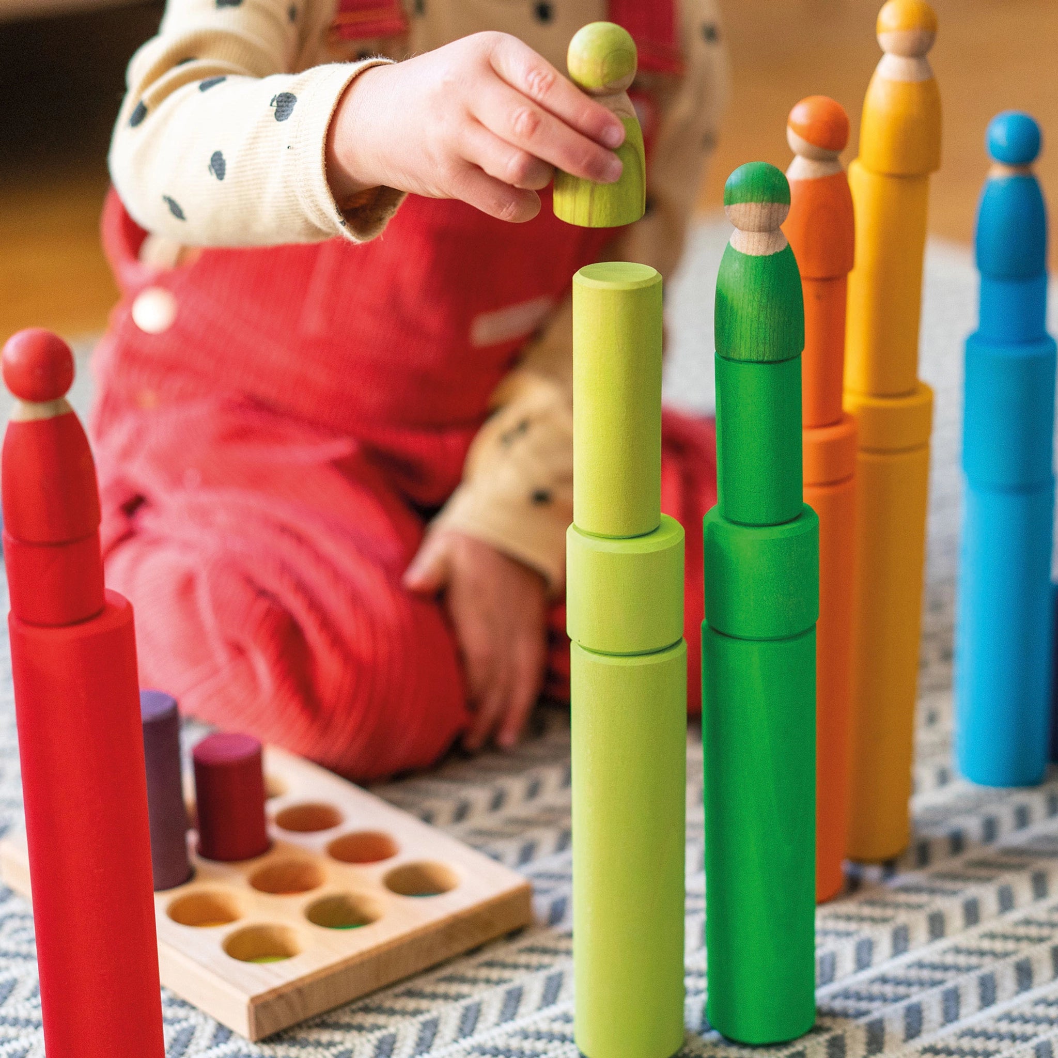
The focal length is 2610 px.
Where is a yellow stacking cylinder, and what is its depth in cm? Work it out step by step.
Pixel: (886, 281)
Edges: (879, 393), (890, 175)
Span in pixels = √((890 − 879)² + (393 − 175)²) = 218 px
Real span ≈ 7.4 cm
Distance from the camera = focal length × real span / span in pixels = 2610 × 7.4 / 218 = 88.6 cm
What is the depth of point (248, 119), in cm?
79.8
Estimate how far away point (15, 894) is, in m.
0.93
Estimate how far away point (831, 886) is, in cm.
90.4
